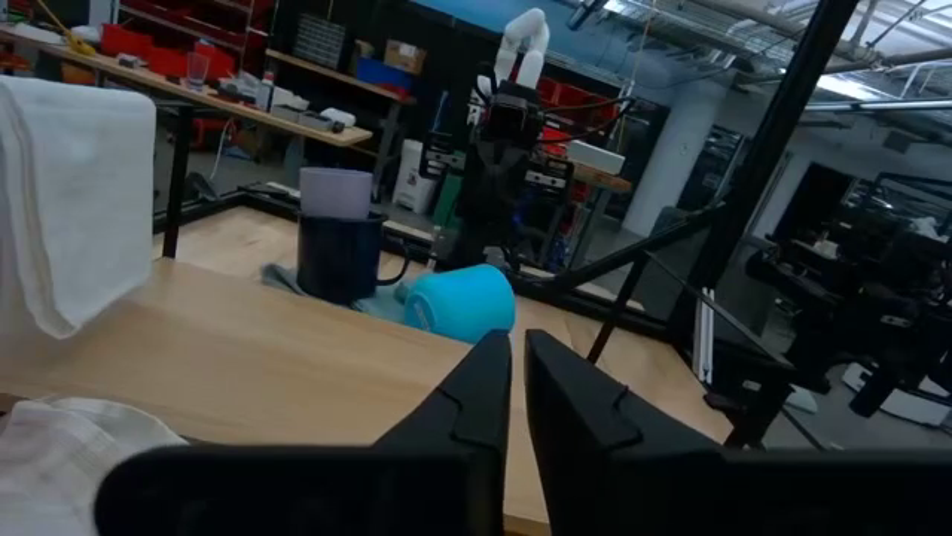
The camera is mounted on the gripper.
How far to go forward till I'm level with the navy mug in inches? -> 15.4 inches
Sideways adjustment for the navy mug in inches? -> left: 6.3 inches
